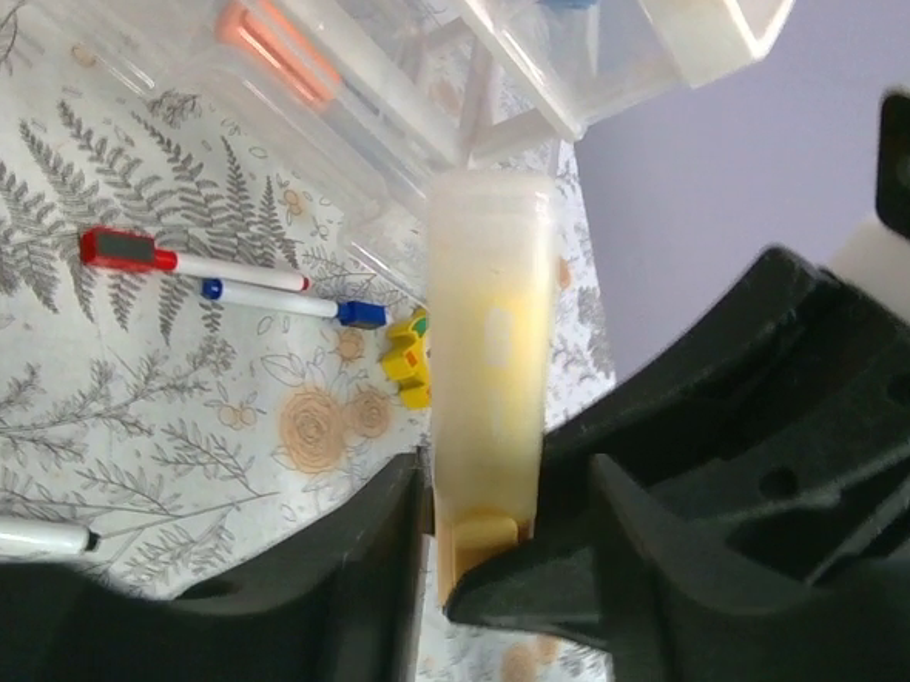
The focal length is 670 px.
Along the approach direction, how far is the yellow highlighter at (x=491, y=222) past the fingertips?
1.0 centimeters.
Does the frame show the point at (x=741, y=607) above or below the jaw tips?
Below.
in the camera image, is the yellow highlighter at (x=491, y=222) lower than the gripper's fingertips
No.
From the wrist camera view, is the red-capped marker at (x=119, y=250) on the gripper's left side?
Yes.
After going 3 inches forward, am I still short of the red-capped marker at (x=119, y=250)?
Yes.
